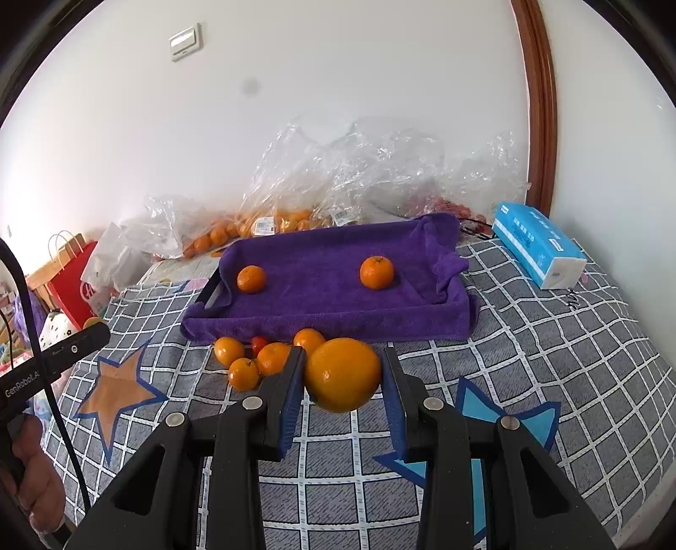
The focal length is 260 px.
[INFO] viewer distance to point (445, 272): 0.287 metres.
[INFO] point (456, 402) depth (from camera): 0.194 metres.
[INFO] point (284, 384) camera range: 0.087 metres.
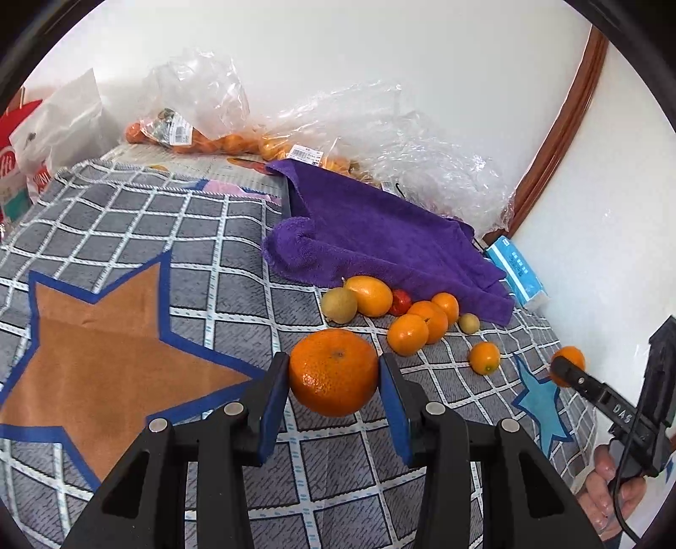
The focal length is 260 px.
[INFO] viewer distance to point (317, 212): 0.305 metres.
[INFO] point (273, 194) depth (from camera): 0.303 metres.
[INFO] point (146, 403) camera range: 0.093 metres.
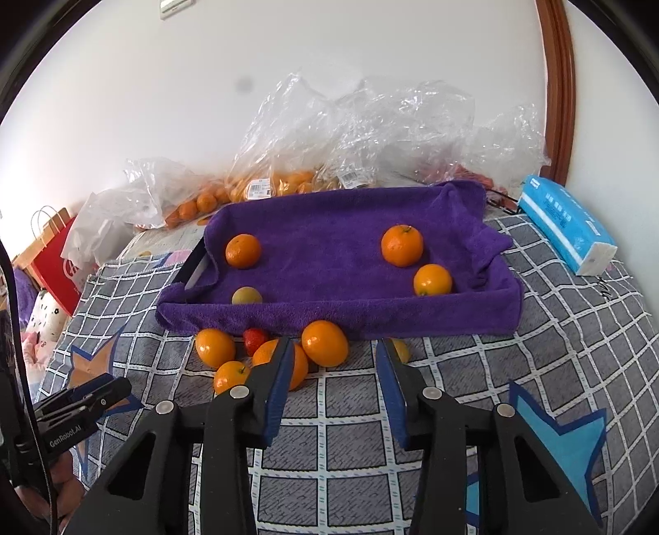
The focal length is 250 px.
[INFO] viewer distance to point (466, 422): 0.065 metres.
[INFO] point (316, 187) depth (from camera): 0.364 metres.
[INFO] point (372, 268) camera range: 0.251 metres.
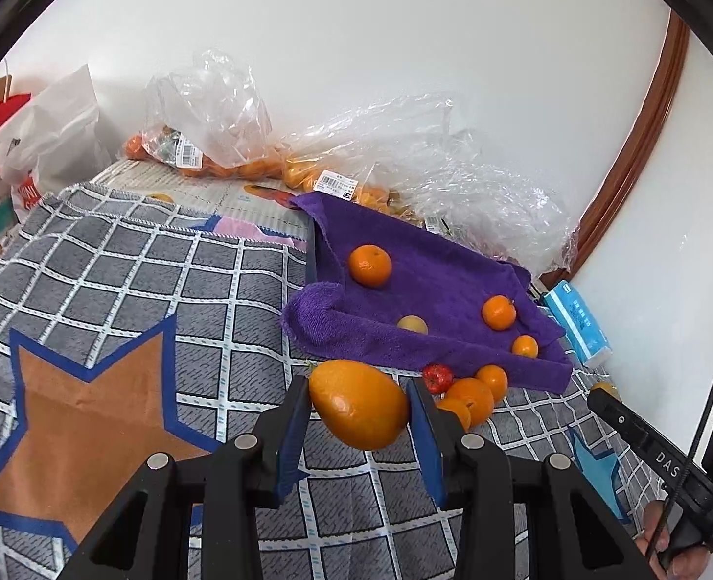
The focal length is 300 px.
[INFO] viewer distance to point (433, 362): 0.221 metres.
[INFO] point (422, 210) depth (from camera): 0.420 metres.
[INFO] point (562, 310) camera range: 0.445 metres.
